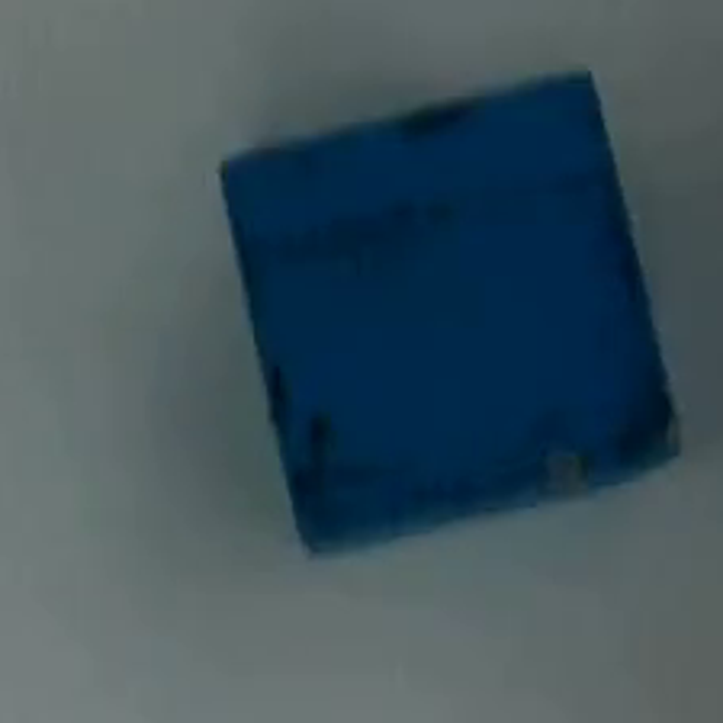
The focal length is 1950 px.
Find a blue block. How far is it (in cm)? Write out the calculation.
Position in the image: (448, 342)
Edge pixels: (401, 116), (496, 510)
Span in pixels = √((496 - 401)² + (510 - 116)²) = 405 px
Real span ≈ 5.3 cm
Distance from the camera = focal length × real span / span in pixels = 1950 × 5.3 / 405 = 25.5 cm
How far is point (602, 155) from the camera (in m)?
0.253
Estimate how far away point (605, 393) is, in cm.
24.8
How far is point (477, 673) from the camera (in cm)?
29.5
